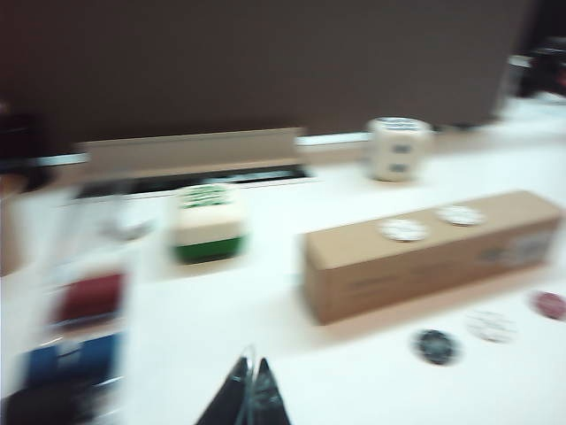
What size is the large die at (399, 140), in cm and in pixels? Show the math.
Actual size ≈ 10.2 cm
Edges: (399, 118), (399, 181)
Apparent size = 181 - 118 = 63 px
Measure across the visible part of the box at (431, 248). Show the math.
Actual size ≈ 8.5 cm
Edges: (422, 210), (442, 289)
Apparent size = sqrt((442 - 422)^2 + (289 - 210)^2) = 81 px
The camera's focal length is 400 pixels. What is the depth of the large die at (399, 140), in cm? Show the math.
Depth = focal length * actual size / apparent size = 400 * 10.2 / 63 = 64.8 cm
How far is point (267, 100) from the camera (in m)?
0.71
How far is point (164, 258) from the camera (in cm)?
48.1
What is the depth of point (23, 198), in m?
0.61
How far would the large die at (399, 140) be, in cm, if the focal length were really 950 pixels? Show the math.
Depth = focal length * actual size / apparent size = 950 * 10.2 / 63 = 153.8 cm
